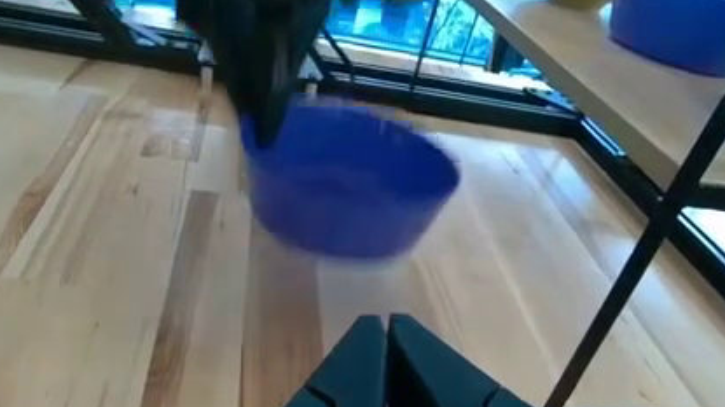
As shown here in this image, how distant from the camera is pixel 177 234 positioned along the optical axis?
1.171 ft

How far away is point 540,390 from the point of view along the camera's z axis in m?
0.31

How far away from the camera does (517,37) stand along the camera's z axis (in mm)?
388

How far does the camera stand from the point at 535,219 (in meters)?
0.48

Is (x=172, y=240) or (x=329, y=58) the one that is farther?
(x=329, y=58)

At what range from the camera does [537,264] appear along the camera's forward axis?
42.3 cm

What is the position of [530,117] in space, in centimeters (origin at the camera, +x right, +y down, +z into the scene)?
(18.6, -9.4, 65.2)

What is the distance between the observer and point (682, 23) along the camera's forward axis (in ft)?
1.24

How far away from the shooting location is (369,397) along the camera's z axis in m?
0.07

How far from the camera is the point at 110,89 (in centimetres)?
50.9

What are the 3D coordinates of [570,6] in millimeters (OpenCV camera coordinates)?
(175, -167, 502)

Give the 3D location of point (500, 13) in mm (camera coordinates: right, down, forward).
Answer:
(98, -136, 423)

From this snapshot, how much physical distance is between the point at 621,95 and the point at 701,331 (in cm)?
20.0

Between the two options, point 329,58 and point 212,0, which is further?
point 329,58

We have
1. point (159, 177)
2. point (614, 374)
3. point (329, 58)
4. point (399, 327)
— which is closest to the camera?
point (399, 327)

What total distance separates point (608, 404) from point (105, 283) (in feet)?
0.95

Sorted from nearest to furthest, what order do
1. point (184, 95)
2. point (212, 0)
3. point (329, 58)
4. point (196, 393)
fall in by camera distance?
1. point (196, 393)
2. point (212, 0)
3. point (184, 95)
4. point (329, 58)

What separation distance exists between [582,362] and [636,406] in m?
0.08

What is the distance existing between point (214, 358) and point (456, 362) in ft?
0.74

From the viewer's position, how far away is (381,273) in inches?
14.63

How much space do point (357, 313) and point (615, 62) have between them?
0.738 feet

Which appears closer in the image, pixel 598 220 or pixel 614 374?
pixel 614 374

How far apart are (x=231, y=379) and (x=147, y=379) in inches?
1.55
